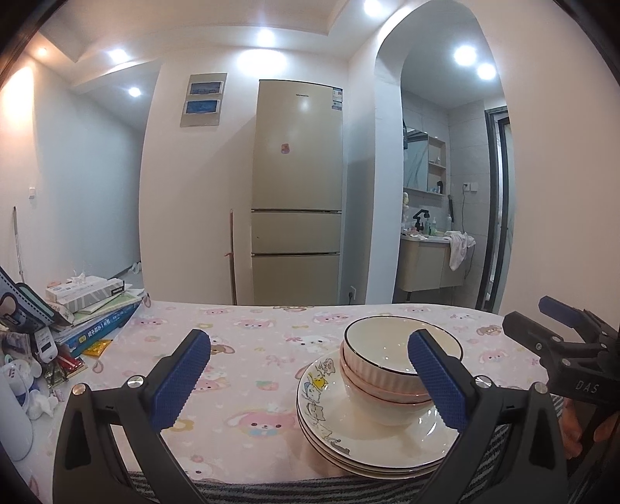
Does the table at pixel 240,423 appear closer to the camera than the surface at 369,165 in this picture? Yes or no?
=> yes
Tell me the distance between the camera and the surface at 450,161. Use a full sentence.
=> The distance between the lens and the surface at 450,161 is 2.07 metres.
Which is nearest the camera out of the surface at 124,339 and the surface at 373,194? Use a full sentence.
=> Of the surface at 124,339 and the surface at 373,194, the one in front from the camera's view is the surface at 124,339.
The surface at 186,78 — depth? Use a full sentence.
=> The distance between the lens and the surface at 186,78 is 1.33 metres.
I want to know how far the surface at 293,291 is from the camera. Use a full sentence.
=> The estimated depth of the surface at 293,291 from the camera is 1.39 metres.
Give me the range from the camera to the surface at 217,158. Use a full sentence.
=> The estimated depth of the surface at 217,158 from the camera is 1.56 metres.
Using depth, how far is the table at pixel 240,423 from the surface at 369,165? Use a full sentence.
=> distance from the table at pixel 240,423 to the surface at 369,165 is roughly 1.62 metres
